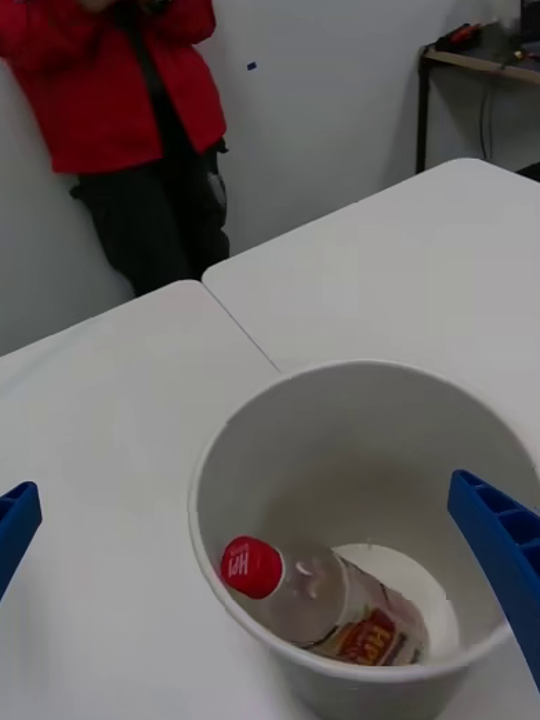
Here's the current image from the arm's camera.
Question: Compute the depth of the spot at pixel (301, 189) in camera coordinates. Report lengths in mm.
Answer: 1999 millimetres

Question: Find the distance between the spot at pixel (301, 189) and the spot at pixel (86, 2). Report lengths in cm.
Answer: 112.5 centimetres

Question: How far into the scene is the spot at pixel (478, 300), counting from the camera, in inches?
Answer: 30.0 inches

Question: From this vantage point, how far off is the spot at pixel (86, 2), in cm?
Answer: 97.6 centimetres

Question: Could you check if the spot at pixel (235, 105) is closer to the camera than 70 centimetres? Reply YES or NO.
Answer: NO

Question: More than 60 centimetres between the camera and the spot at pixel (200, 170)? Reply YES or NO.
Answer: YES

